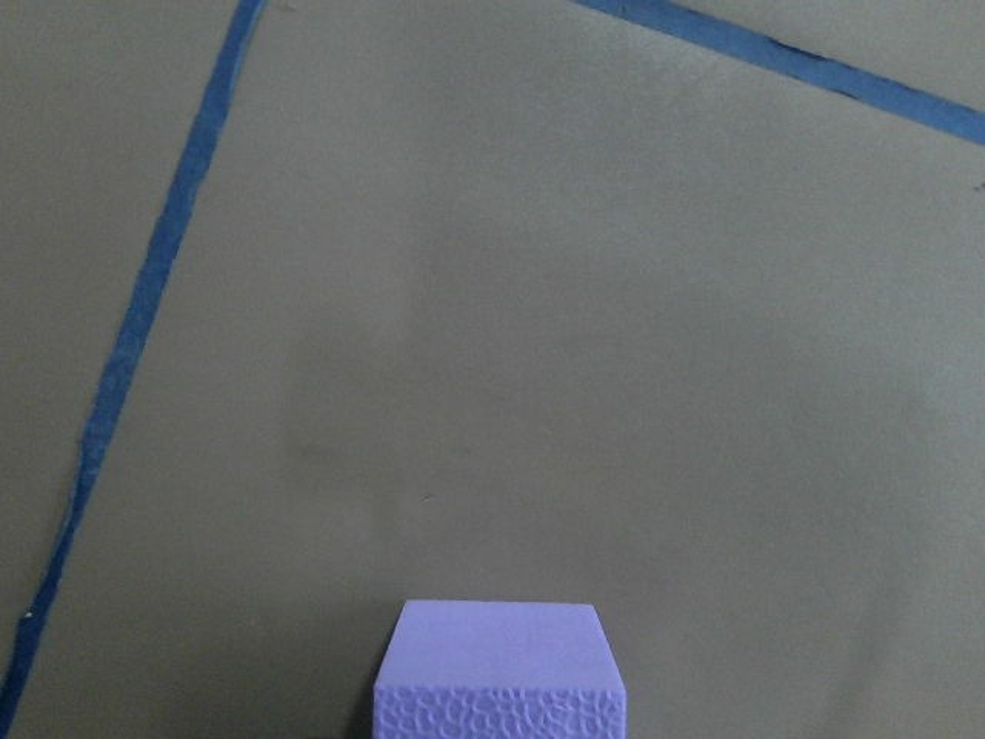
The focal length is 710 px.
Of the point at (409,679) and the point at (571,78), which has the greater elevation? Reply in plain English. It's the point at (409,679).
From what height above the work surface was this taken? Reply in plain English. It's 0.231 m up.
